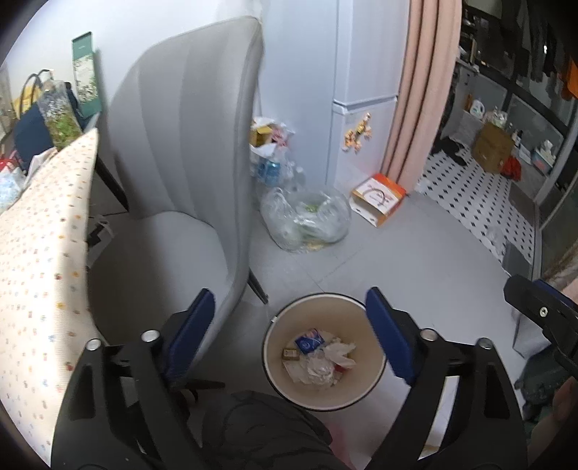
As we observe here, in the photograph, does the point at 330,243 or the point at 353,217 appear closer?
the point at 330,243

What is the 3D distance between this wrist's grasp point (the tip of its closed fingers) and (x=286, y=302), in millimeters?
766

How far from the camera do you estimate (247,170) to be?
0.988 feet

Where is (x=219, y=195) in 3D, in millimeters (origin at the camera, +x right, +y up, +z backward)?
(-113, 59, -347)

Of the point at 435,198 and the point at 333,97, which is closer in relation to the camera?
the point at 333,97

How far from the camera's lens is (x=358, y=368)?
454 millimetres

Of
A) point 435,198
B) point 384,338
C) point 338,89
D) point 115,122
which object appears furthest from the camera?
point 435,198

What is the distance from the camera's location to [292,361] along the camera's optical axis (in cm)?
56.1

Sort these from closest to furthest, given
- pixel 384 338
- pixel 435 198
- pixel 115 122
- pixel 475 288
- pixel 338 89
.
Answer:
1. pixel 384 338
2. pixel 115 122
3. pixel 338 89
4. pixel 475 288
5. pixel 435 198

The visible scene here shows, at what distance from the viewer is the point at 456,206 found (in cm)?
118.3

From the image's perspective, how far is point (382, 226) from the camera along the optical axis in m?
1.081

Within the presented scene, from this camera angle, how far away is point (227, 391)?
2.083ft

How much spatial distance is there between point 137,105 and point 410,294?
1.172 meters

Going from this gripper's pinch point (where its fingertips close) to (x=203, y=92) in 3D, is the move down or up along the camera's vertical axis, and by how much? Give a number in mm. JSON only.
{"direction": "up", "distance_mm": 277}

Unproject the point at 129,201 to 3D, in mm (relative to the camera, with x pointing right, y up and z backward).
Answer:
(-462, 88, -523)

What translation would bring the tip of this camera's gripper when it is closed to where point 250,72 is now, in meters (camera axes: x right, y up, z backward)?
(-0.050, 0.245, -0.106)

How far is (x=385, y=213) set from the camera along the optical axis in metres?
1.008

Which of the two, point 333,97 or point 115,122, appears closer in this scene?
point 115,122

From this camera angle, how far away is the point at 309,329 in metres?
0.609

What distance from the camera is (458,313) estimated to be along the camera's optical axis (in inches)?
30.01

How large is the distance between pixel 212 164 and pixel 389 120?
3.144ft

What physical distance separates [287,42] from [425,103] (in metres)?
0.659

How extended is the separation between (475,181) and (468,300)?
3.975ft

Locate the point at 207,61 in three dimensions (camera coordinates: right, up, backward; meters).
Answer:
(-0.139, 0.291, -0.280)

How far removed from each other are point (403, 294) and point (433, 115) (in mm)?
831

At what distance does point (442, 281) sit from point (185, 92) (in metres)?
1.208

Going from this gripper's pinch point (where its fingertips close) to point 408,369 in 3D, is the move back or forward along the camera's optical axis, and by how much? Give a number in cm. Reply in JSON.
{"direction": "back", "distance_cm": 7.1}
